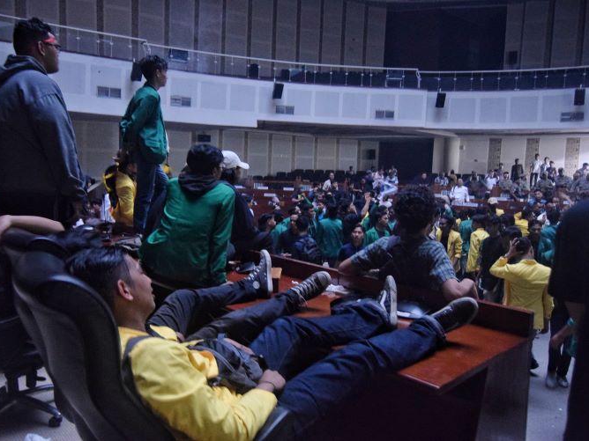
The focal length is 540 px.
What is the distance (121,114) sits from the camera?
1530 cm

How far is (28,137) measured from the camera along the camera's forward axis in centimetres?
238

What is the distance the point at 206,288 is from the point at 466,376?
1477 mm

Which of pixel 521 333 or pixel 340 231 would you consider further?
pixel 340 231

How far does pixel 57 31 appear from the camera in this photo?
1529cm

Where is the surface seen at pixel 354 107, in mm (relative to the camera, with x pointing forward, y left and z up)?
(18644, -2067, 3864)

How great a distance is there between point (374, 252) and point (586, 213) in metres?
1.82

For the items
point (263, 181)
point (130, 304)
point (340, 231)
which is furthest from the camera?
point (263, 181)

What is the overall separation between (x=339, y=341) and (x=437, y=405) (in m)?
0.54

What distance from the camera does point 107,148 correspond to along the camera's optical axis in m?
18.2

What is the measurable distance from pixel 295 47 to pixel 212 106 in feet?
21.4

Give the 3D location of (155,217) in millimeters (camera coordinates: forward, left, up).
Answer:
(3223, 823, 16)

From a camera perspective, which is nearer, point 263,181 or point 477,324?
point 477,324

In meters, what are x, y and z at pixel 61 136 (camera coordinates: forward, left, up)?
(2.36, 1.01, 0.36)

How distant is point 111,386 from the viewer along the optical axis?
1333 mm

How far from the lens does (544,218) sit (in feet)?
28.3

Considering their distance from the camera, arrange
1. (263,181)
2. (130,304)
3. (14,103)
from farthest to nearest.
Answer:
1. (263,181)
2. (14,103)
3. (130,304)

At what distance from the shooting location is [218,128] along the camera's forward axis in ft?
66.7

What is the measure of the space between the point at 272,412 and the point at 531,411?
2.72 m

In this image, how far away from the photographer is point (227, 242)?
3.01 metres

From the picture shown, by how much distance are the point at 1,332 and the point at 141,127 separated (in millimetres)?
1618

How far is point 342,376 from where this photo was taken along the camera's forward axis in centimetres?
208

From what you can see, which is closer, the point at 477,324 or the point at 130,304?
the point at 130,304
